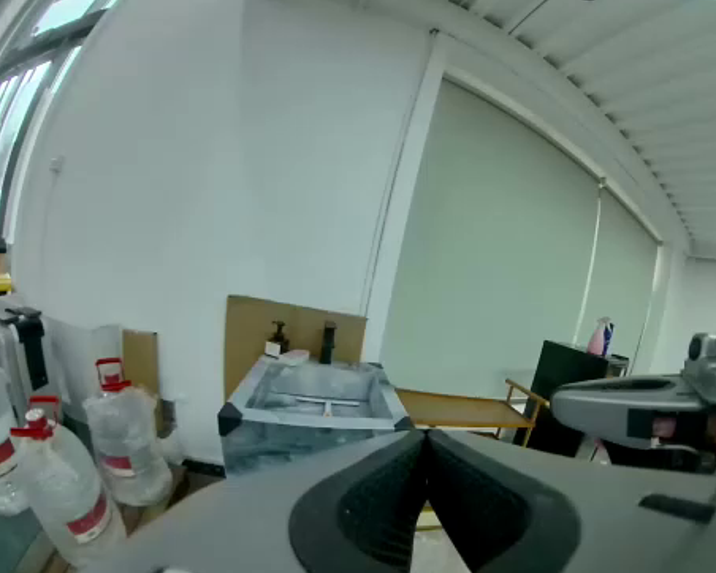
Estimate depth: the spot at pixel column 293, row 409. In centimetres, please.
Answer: 80.4
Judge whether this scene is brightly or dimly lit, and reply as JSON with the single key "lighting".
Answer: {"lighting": "bright"}
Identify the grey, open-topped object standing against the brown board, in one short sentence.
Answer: It is a sink.
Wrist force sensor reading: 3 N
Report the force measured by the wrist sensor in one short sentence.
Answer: The wrist force sensor reads 3 N.
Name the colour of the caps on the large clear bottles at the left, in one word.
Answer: Red
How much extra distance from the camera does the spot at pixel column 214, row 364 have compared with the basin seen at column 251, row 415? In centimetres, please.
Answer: 49.0
